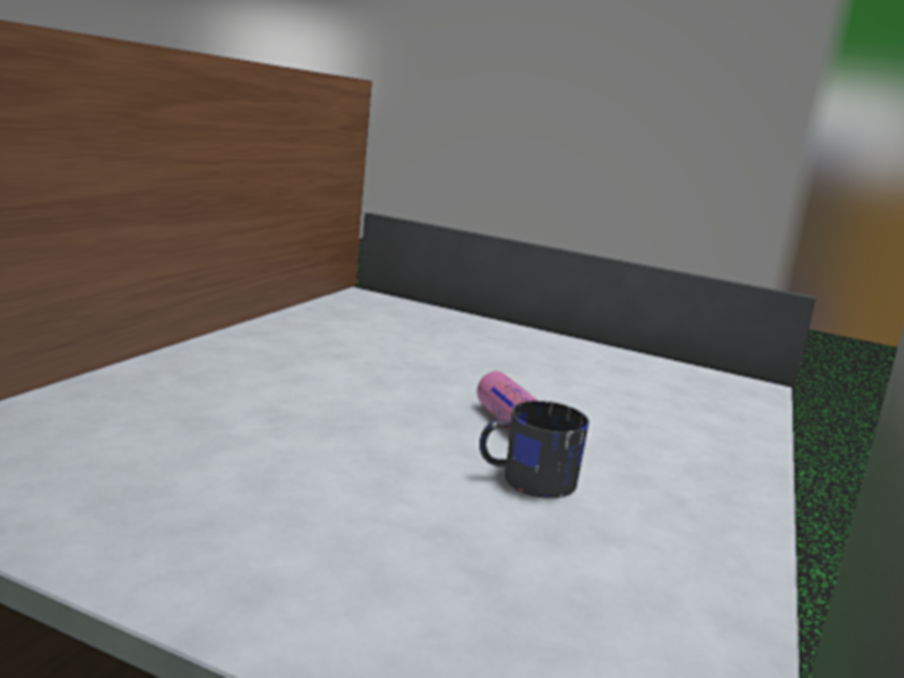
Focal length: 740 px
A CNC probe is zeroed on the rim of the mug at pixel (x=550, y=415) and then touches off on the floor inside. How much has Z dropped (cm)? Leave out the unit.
7.8

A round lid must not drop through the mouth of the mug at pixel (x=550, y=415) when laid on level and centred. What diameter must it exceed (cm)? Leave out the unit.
8.5

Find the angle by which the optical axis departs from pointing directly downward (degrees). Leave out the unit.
72

